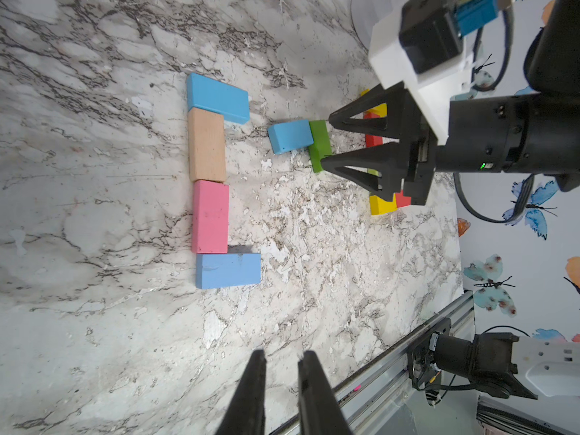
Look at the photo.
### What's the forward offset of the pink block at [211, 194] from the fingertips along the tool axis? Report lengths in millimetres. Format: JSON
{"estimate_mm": 145}

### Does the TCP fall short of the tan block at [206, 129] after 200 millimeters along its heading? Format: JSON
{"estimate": false}

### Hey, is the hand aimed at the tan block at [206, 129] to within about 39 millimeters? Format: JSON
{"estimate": false}

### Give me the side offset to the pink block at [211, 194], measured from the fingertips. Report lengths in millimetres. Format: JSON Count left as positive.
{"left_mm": 63}

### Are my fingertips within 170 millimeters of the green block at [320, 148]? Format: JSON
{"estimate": false}

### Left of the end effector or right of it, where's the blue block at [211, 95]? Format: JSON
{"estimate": "left"}

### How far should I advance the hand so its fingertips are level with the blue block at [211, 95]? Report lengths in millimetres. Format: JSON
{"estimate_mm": 191}

